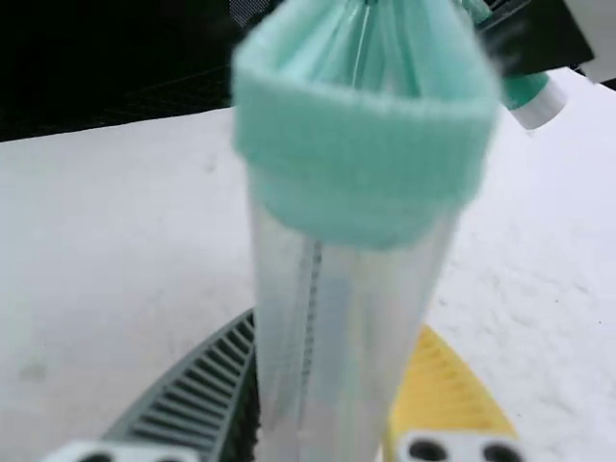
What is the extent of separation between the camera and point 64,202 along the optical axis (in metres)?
0.366

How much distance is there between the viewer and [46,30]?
55.1 cm

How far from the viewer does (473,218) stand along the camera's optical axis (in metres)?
0.378

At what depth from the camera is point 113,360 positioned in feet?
0.849

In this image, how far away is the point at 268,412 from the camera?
0.112m

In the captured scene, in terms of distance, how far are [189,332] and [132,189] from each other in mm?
168

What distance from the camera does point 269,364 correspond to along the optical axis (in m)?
0.111

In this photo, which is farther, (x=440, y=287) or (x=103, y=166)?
(x=103, y=166)

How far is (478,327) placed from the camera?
0.955 ft

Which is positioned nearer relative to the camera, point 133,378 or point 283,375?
point 283,375

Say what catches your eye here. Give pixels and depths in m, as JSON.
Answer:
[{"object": "glue stick", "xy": [527, 93], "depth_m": 0.160}]

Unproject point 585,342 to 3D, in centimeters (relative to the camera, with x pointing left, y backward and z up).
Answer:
(-18.3, -28.8, -7.3)

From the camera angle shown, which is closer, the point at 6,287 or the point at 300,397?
the point at 300,397

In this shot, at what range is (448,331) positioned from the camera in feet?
0.941

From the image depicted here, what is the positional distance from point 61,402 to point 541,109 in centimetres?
27.3

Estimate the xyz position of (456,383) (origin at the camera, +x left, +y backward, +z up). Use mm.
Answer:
(-34, -101, -35)

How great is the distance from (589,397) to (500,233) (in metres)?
0.144

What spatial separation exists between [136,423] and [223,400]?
0.058 feet
